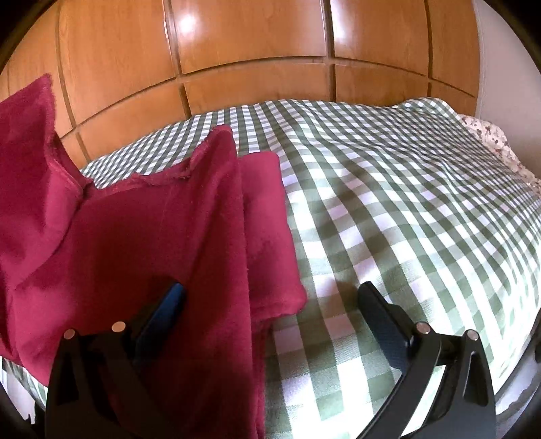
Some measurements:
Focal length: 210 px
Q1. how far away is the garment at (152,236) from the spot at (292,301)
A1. Approx. 4.3 inches.

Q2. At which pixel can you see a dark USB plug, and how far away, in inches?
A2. No dark USB plug in this image.

